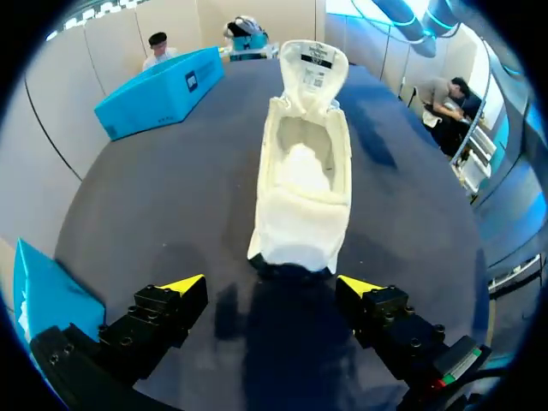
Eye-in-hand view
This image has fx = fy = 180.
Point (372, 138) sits 29.2 cm from the camera.
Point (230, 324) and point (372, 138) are 37.2 cm apart.
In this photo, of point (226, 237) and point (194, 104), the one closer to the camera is point (226, 237).
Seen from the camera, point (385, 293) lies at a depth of 6.4 cm.
